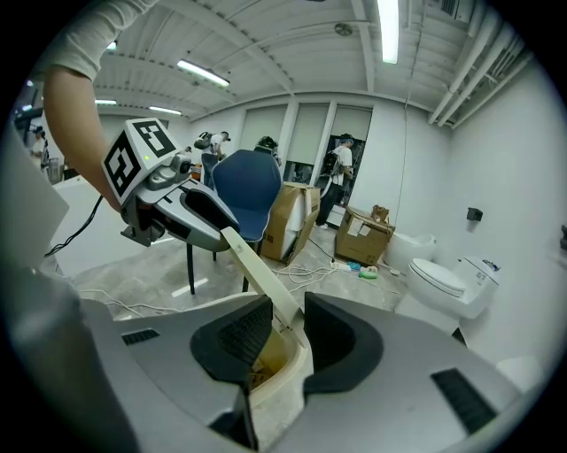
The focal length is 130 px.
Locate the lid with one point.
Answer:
(260, 265)

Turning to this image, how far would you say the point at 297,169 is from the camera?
9.951ft

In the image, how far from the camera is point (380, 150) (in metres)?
1.984

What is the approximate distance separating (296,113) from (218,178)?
3147 mm

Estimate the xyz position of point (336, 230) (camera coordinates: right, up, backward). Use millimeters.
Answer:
(981, -37, -2607)

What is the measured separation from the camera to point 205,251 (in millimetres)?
1052

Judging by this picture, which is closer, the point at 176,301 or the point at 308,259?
the point at 176,301

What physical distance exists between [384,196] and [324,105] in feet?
7.840

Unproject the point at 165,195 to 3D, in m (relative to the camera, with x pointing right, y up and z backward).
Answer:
(-0.142, 0.038, -0.122)

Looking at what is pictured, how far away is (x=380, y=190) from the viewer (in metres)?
2.136

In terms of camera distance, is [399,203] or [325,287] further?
[399,203]

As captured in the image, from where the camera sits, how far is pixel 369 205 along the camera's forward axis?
7.532 feet

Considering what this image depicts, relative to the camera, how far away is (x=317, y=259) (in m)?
1.400

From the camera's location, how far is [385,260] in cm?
169.5

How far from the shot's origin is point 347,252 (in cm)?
145.5

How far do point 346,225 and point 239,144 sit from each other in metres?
4.055

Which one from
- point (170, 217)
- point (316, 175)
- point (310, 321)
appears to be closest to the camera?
point (310, 321)

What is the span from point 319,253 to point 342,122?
2768 millimetres
